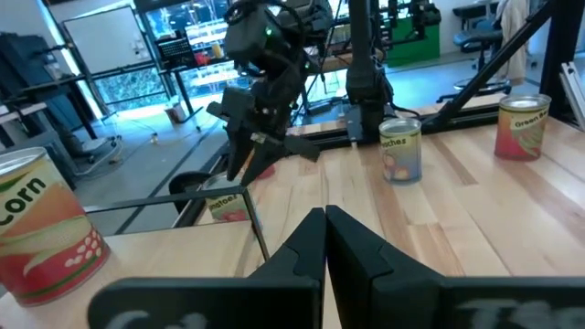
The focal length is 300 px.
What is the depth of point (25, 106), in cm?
302.6
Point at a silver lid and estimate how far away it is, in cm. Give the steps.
Position in the image: (400, 126)
Endpoints: (378, 127), (420, 124)
Apparent size = sqrt((420 - 378)^2 + (127 - 124)^2) = 42 px
True size ≈ 6.6 cm
Depth = focal length * true size / apparent size = 300 * 6.6 / 42 = 47.1 cm
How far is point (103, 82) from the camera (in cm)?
419.2
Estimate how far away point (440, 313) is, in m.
0.037
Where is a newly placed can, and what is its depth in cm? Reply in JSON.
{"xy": [53, 248], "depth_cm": 20.8}
